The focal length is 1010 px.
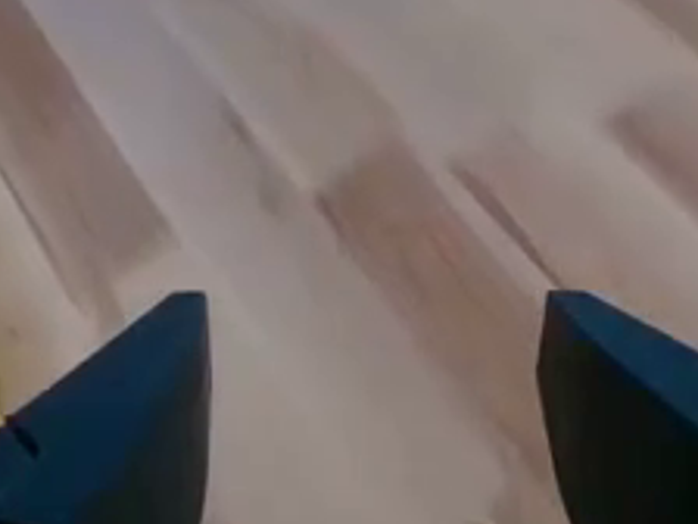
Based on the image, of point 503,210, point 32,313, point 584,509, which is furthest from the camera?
point 32,313

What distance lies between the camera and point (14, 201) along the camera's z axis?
0.380 meters

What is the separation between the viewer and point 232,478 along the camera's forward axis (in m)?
0.314

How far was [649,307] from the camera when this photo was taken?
30.7cm

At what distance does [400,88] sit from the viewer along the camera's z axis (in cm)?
36.1

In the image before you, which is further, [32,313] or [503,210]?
[32,313]

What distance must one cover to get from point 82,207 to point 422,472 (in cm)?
16.1

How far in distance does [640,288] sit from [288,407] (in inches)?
4.44

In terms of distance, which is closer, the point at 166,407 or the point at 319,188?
the point at 166,407

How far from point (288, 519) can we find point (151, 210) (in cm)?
12.3

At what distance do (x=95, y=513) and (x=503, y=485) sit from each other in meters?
0.244

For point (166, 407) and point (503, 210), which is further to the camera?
point (503, 210)

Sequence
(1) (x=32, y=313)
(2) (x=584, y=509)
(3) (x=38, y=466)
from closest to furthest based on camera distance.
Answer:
(3) (x=38, y=466), (2) (x=584, y=509), (1) (x=32, y=313)

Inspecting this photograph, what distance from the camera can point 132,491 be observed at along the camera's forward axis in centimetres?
7.2

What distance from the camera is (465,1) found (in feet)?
1.218

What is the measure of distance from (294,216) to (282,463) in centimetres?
8.5

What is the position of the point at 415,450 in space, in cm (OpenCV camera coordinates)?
(1.9, 5.4, 30.5)

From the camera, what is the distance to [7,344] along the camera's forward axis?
353 millimetres

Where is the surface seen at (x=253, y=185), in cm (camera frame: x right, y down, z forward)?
(-3.4, -2.8, 35.8)

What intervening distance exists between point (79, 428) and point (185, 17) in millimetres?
351

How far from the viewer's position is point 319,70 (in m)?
0.373

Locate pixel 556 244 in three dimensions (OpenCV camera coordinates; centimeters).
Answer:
(6.5, -0.6, 32.2)

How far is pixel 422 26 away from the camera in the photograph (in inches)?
14.60
